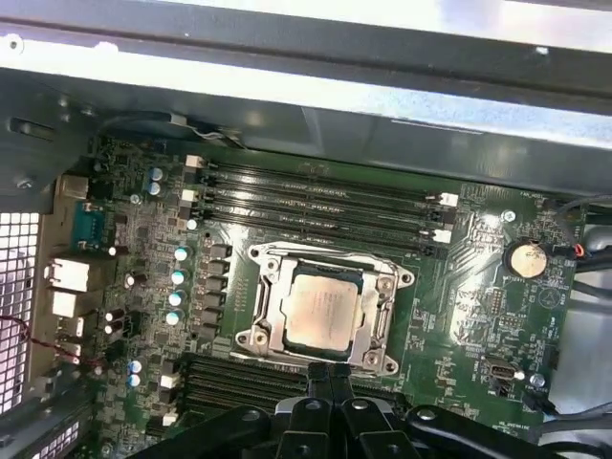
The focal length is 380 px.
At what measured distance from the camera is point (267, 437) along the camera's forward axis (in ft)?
0.344

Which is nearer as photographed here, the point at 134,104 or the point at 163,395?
the point at 134,104

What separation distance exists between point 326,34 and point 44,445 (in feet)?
0.854

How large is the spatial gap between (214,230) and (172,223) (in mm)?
28

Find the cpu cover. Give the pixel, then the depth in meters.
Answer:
(271, 318), 0.233 meters

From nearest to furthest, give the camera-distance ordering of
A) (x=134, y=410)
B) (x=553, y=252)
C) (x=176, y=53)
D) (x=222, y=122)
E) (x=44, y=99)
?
1. (x=176, y=53)
2. (x=44, y=99)
3. (x=222, y=122)
4. (x=553, y=252)
5. (x=134, y=410)

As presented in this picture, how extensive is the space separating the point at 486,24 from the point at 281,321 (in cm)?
19.0

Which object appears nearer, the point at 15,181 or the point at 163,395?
the point at 15,181

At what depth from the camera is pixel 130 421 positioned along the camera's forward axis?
0.252 meters

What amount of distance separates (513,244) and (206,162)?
0.616 ft

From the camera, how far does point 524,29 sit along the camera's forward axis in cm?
7.5

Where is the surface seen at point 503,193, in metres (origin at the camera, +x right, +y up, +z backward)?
(0.117, 0.024, -0.222)

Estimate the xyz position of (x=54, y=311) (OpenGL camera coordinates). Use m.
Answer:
(-0.147, -0.046, -0.222)

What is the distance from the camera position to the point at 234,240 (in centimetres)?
23.8

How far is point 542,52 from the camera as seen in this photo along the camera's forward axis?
76 millimetres

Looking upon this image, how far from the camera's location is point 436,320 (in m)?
0.230

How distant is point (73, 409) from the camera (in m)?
0.238

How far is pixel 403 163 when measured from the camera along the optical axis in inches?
7.87
